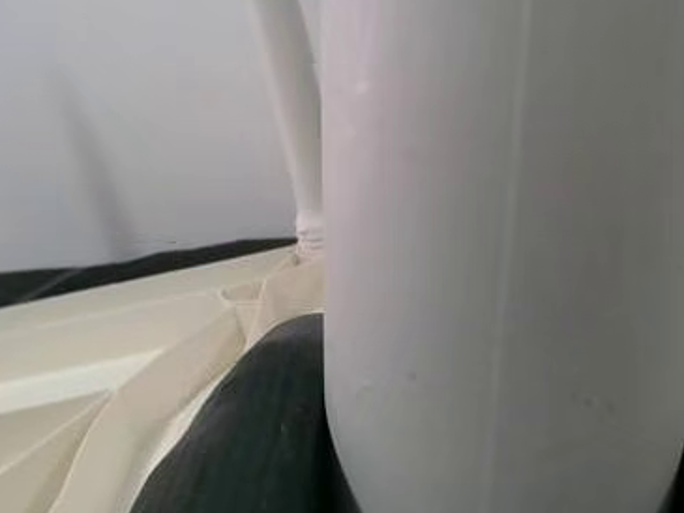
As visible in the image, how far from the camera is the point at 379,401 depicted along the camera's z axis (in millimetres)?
61

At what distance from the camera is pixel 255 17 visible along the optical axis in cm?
46.1

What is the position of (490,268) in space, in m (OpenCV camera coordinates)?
(0.011, 0.001, 0.055)

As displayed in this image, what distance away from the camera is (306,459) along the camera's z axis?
6.1 centimetres

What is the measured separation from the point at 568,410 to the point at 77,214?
713 mm

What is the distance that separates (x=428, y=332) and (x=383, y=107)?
17mm

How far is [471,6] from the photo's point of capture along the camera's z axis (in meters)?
0.053

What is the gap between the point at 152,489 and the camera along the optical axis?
0.062 m

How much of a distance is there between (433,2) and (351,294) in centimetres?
2.3

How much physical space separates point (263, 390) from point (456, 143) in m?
0.027

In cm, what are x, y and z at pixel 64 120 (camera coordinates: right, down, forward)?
(-24.3, -12.0, 69.6)

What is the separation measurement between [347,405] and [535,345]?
17 millimetres

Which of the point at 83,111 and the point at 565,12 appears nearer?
the point at 565,12

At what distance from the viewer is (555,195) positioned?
54 millimetres

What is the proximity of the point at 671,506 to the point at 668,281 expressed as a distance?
22mm

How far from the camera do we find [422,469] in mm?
60

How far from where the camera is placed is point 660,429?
0.194 feet

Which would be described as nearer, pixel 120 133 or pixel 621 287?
pixel 621 287

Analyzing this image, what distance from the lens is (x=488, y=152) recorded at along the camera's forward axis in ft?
0.178

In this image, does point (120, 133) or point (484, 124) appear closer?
point (484, 124)

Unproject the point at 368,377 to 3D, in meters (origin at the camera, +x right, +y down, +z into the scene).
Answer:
(0.002, 0.010, 0.062)
